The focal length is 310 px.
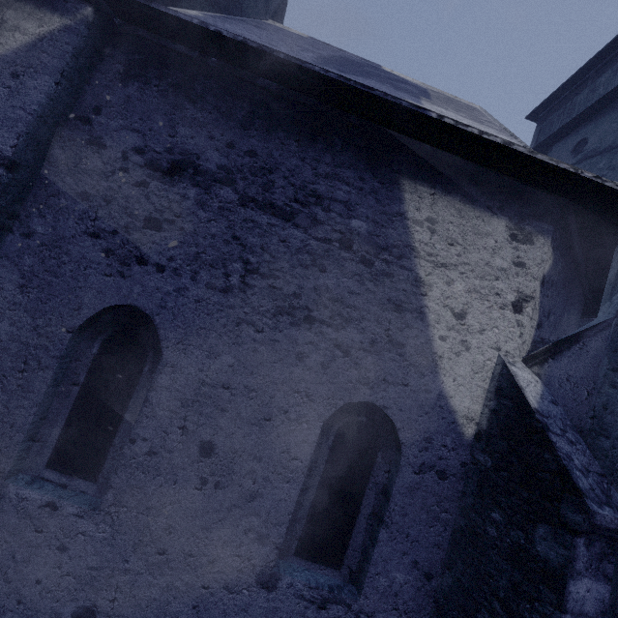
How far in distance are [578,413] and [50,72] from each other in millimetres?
6831

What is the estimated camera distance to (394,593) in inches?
131

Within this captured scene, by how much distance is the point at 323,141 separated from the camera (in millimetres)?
3794

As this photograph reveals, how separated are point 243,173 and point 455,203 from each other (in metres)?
2.62

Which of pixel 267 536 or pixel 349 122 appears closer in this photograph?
pixel 267 536

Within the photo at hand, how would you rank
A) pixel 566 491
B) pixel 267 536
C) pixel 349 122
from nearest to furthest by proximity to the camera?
pixel 566 491 < pixel 267 536 < pixel 349 122

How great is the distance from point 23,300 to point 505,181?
19.1ft

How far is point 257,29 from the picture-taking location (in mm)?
5801

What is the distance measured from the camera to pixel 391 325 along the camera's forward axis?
11.9 feet

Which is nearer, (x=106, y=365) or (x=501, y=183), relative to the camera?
(x=106, y=365)

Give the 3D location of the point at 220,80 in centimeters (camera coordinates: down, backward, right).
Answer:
(-278, -377, -109)

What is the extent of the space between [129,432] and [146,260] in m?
1.95

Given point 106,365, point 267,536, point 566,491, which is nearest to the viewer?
point 566,491

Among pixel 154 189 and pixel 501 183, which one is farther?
pixel 501 183

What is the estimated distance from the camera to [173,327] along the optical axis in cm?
344

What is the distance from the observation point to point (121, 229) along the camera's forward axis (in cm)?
351

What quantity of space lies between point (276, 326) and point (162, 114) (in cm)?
285

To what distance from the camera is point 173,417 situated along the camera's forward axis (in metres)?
3.35

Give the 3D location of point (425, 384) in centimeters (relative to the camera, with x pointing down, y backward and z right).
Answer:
(87, -359, 134)

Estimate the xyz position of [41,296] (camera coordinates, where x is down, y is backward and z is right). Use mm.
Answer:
(-137, -3374, -2920)

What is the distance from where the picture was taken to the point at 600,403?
331cm

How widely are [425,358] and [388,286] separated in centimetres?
94

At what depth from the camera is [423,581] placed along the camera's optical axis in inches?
133
